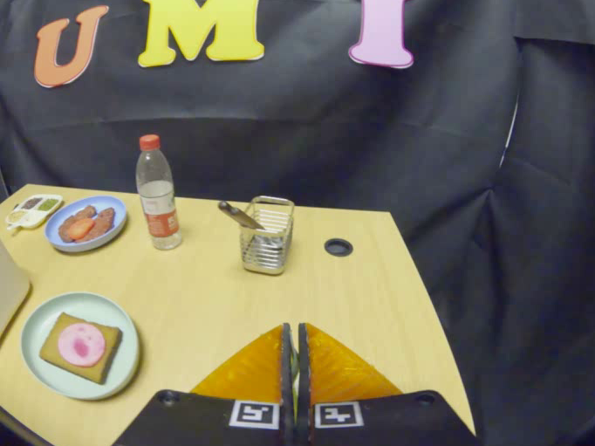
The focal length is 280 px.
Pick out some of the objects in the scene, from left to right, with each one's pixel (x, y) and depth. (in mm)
light green plate: [90, 306], 307 mm
blue plate: [101, 202], 568 mm
clear plastic bottle: [154, 185], 421 mm

